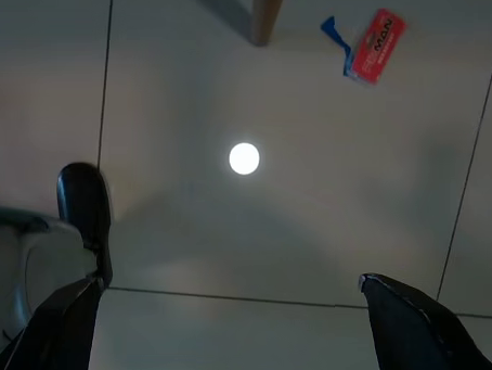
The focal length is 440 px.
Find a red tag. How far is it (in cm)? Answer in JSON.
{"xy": [373, 52], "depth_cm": 62.8}
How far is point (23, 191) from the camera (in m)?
0.63
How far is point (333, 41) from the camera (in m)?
0.62
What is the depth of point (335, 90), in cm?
63.5
